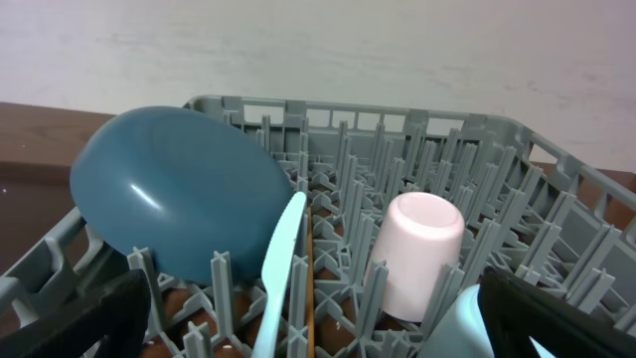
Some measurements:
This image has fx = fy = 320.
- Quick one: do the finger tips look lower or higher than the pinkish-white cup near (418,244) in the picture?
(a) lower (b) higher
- (a)
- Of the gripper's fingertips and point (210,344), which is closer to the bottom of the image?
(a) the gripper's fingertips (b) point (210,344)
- (b)
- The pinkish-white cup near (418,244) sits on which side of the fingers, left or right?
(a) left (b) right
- (b)
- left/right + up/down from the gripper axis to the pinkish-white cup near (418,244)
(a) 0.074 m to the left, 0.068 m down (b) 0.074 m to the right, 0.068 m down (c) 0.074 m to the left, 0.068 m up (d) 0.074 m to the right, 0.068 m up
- (b)
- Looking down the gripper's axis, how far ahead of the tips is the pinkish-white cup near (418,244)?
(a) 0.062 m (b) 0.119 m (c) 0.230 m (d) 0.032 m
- (b)
